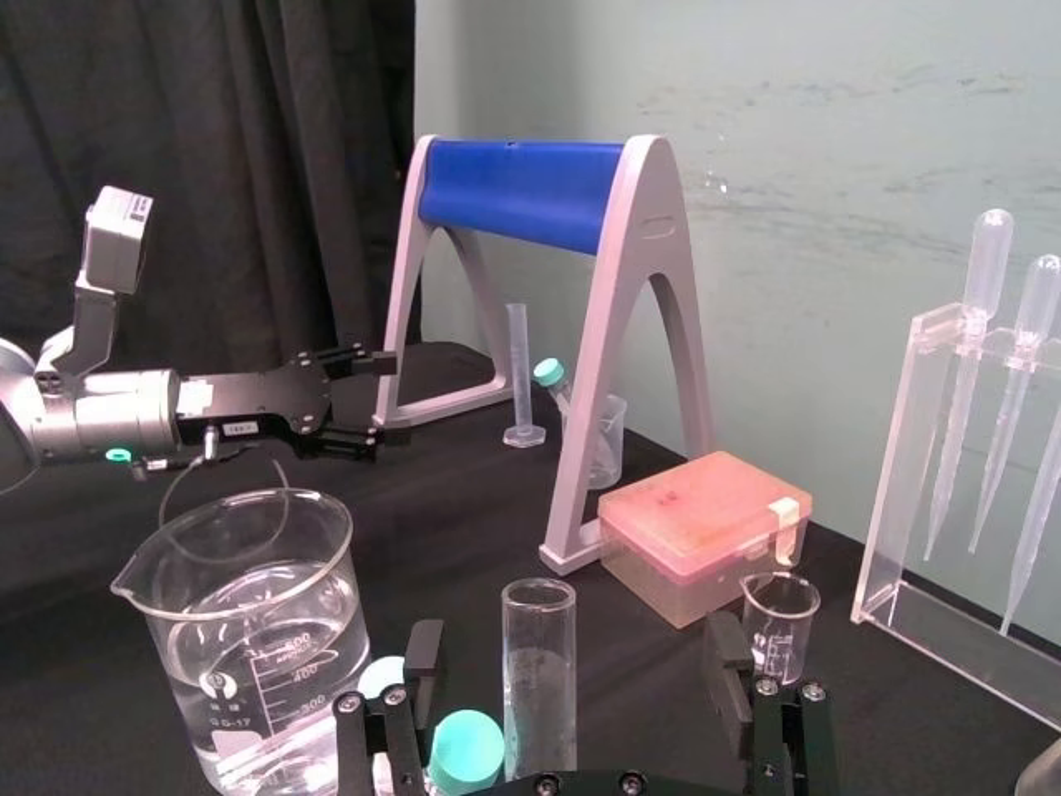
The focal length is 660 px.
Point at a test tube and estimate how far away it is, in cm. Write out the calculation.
Location: (524, 435)
Edge pixels: (523, 304), (523, 446)
Size in the image = 446 - 304 = 142 px
True size: about 13.5 cm
Distance from the camera = focal length * true size / size in the image = 660 * 13.5 / 142 = 62.7 cm
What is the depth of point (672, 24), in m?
0.788
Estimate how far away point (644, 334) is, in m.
0.958
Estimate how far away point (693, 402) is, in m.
0.478
